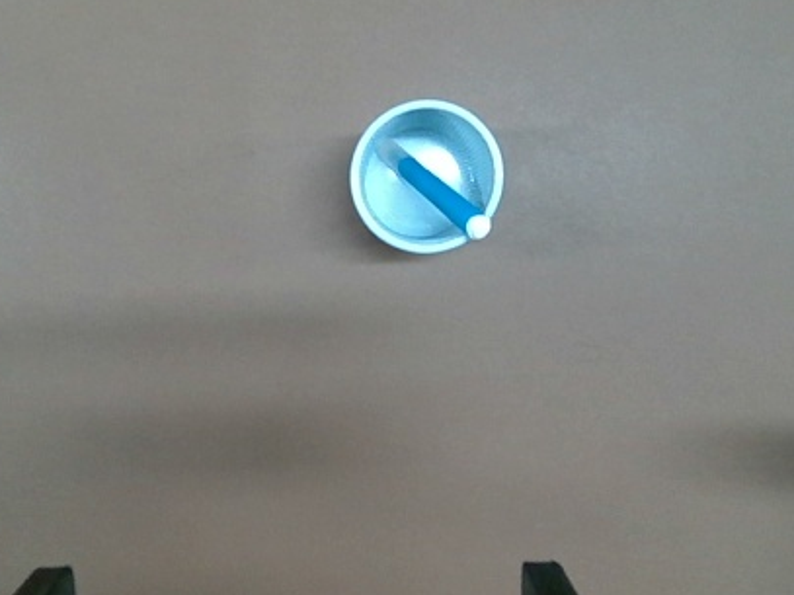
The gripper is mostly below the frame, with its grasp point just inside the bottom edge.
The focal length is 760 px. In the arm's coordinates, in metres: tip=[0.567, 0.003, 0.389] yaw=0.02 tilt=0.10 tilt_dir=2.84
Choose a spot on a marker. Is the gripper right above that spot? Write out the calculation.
Marker: at (436, 196)
Where the gripper would land: (379, 341)
Offset right in the image ≈ 0.038 m
Offset up in the image ≈ 0.100 m
Image right, in the arm's axes = (cos(yaw), sin(yaw)) = (cos(0.02), sin(0.02)) = (1.000, 0.020)
Image up, in the arm's axes = (-sin(yaw), cos(yaw)) = (-0.020, 1.000)
Move = offset right · image right + offset up · image up = 0.038 · (1.000, 0.020) + 0.100 · (-0.020, 1.000) = (0.036, 0.101) m
Target = tip + move = (0.567, 0.003) + (0.036, 0.101) = (0.603, 0.104) m
Distance to move = √(0.036² + 0.101²) = 0.107 m
Lined up (within 0.02 m)? 0.107 ≥ 0.02, so no
